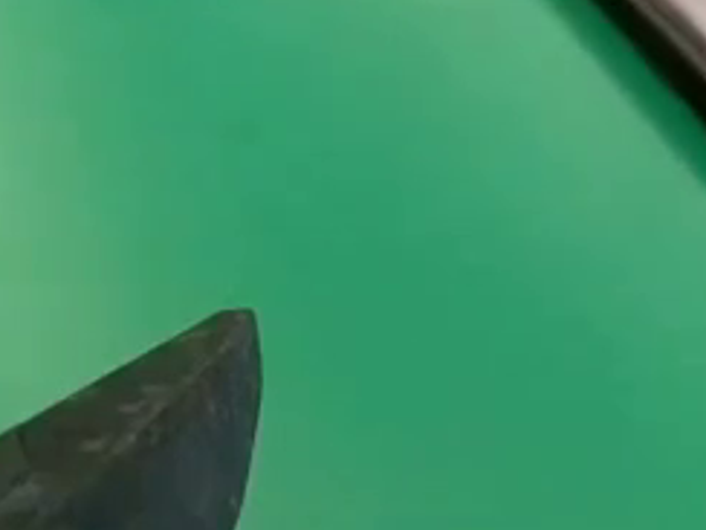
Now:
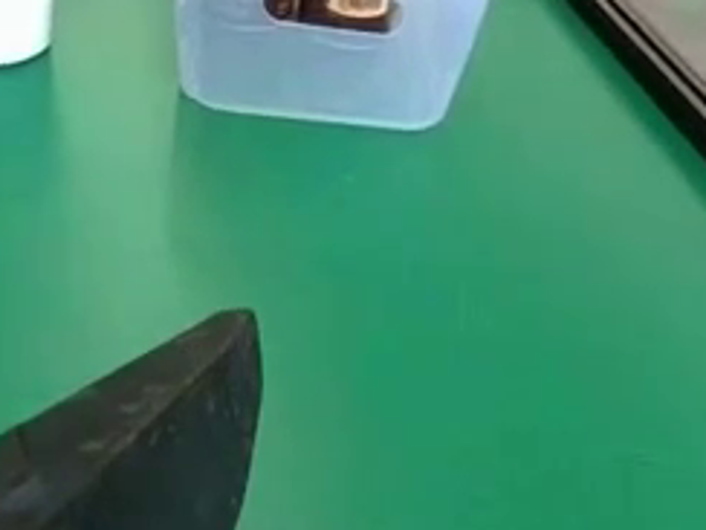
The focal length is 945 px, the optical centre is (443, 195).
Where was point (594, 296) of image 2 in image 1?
[380, 22]
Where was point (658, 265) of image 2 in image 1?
out of view
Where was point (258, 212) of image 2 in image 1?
out of view
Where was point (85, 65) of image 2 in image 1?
out of view
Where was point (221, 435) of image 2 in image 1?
on the gripper
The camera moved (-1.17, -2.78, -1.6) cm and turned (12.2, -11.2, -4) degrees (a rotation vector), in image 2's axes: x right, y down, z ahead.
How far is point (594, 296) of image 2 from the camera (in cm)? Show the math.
Same point in image 1: (380, 22)
Lens distortion: small
With the camera's turn undone = (380, 22) rotated by (-12.2, 11.2, 4) degrees = (571, 228)
Parallax in y = 228 - 296 = -68 px
Pixels from centre = 228 - 195 = 33 px
Depth = (focal length × move down - pixels from centre × move ahead) / parallax = (945 × (-2.78) - 33 × (-1.6)) / (-68) = (-2627.1 - (-52.8)) / (-68) = -2574.3 / (-68) = 37.9 cm
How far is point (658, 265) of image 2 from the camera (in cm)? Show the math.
Same point in image 1: out of view, so can't triangulate
Estimated depth ≈ 39.7 cm
